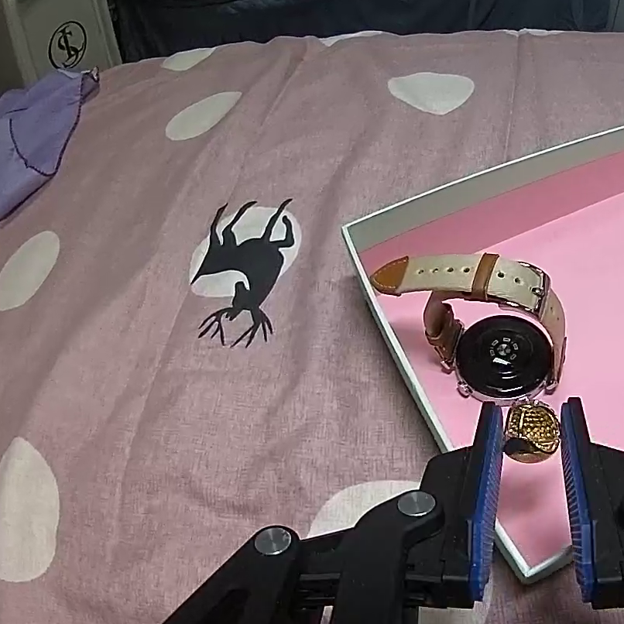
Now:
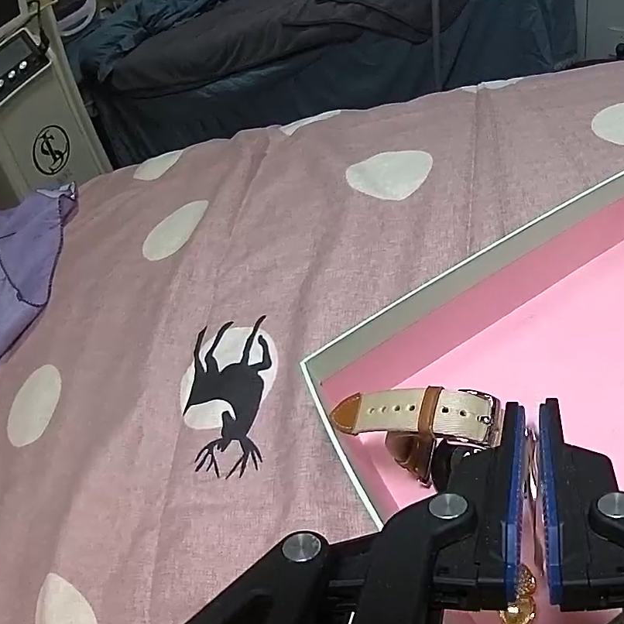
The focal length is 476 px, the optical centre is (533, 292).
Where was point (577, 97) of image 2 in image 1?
[617, 56]
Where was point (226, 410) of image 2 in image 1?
[240, 281]
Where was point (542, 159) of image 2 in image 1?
[581, 101]
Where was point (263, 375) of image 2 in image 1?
[284, 252]
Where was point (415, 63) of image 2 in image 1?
[451, 7]
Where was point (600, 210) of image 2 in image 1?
out of view
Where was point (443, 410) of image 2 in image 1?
[498, 275]
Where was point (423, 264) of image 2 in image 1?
[461, 171]
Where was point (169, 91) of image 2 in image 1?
[196, 3]
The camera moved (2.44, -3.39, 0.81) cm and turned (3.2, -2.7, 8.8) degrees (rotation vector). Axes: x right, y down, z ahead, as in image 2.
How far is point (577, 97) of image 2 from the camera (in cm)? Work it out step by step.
In image 1: (617, 56)
Lens distortion: too large to triangulate
Depth ≈ 40.2 cm
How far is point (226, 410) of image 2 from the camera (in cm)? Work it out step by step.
In image 1: (240, 281)
Lens distortion: too large to triangulate
Depth ≈ 20.6 cm
